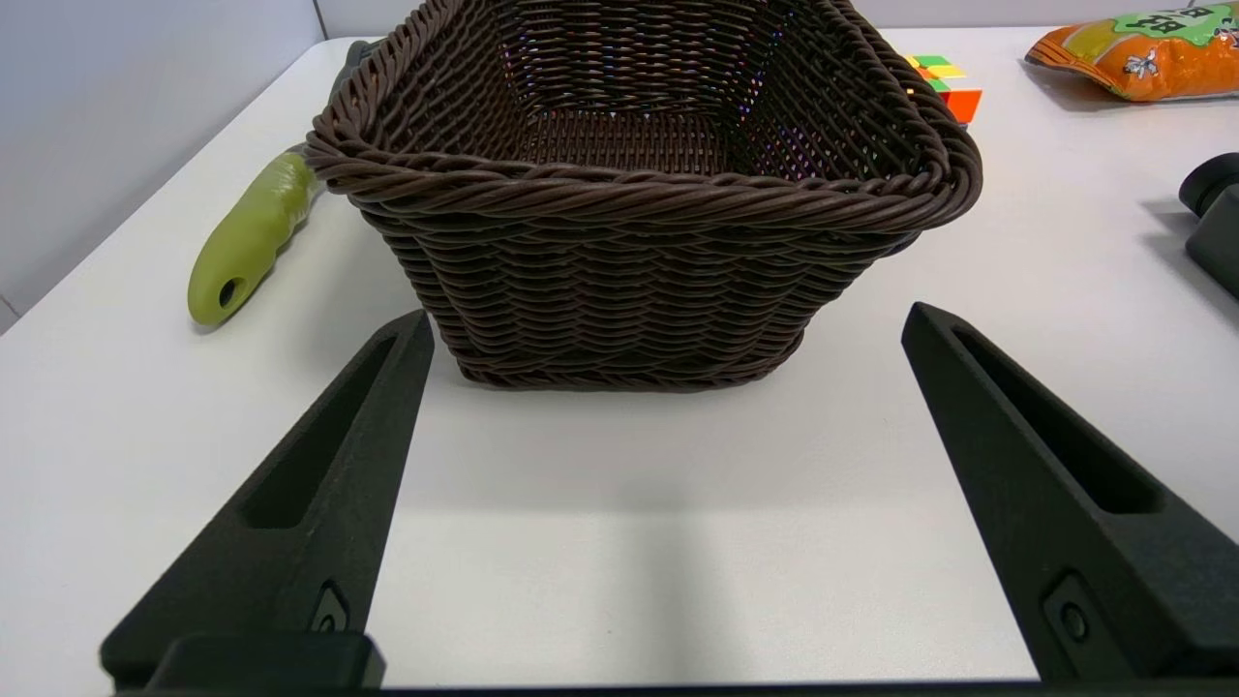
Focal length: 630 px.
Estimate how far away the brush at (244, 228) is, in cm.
30.0
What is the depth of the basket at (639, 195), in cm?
16.9
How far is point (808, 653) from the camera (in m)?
0.17
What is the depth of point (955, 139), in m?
0.18
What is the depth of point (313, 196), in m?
0.34
